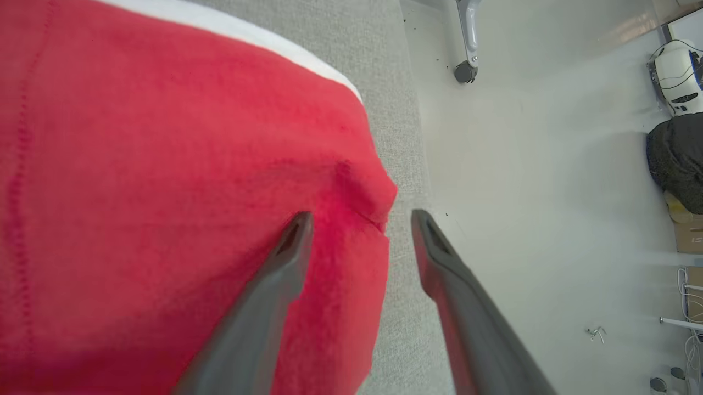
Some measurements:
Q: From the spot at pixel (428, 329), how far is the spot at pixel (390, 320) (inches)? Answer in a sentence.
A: The direct distance between the spot at pixel (428, 329) and the spot at pixel (390, 320) works out to 1.4 inches.
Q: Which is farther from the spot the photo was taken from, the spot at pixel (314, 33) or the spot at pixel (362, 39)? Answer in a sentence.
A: In terms of distance to the camera, between the spot at pixel (314, 33) and the spot at pixel (362, 39) the larger belongs to the spot at pixel (362, 39).
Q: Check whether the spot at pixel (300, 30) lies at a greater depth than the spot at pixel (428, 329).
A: No
